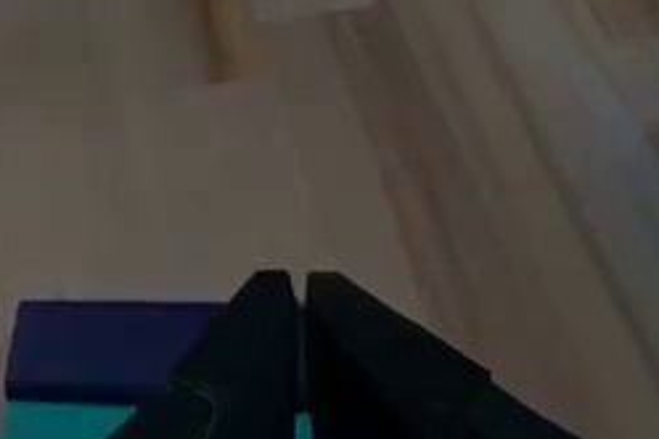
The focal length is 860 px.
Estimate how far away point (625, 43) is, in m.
0.281
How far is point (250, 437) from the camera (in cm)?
6.4
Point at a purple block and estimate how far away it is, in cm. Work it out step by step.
Pixel: (93, 347)
Endpoints: (115, 302), (115, 403)
Apparent size = 403 - 302 = 101 px
True size ~ 2.4 cm
Depth = focal length * true size / apparent size = 860 * 2.4 / 101 = 20.4 cm
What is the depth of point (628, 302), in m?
0.221
